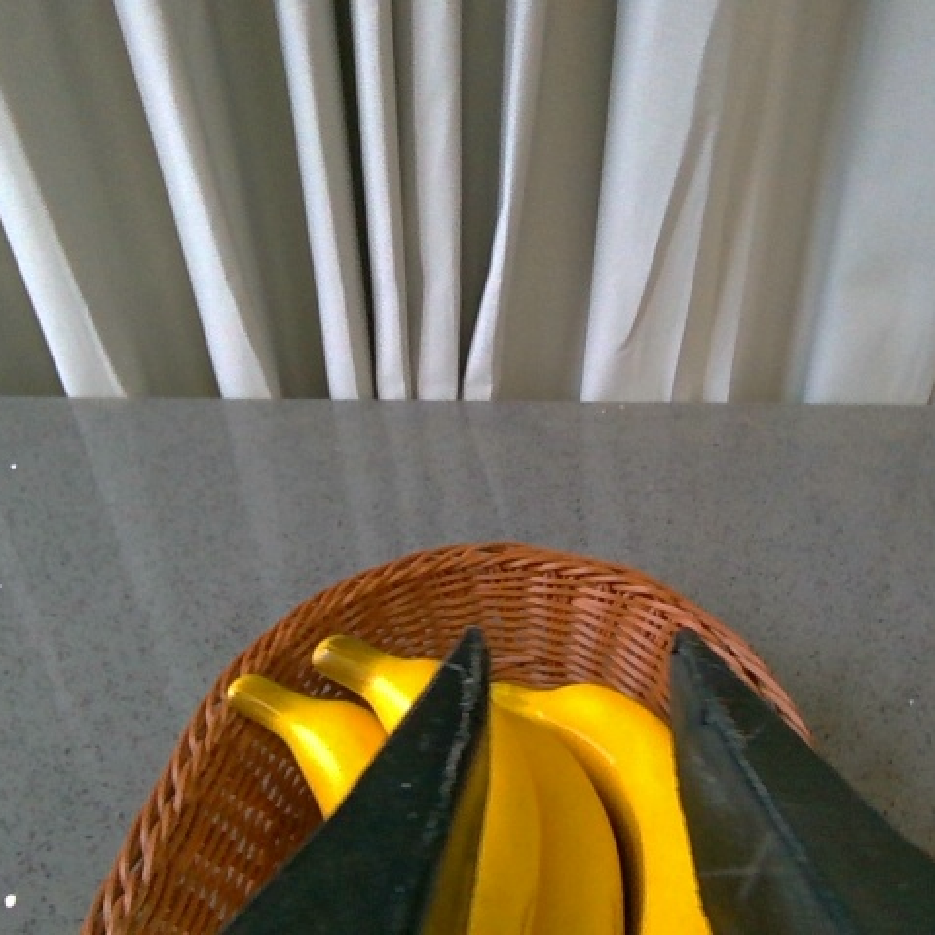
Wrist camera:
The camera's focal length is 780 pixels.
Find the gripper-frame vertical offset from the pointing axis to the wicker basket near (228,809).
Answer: 19.0 centimeters down
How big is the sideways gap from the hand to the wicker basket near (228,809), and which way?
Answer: 11.9 centimeters to the left
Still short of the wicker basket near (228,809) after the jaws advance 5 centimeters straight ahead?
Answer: yes
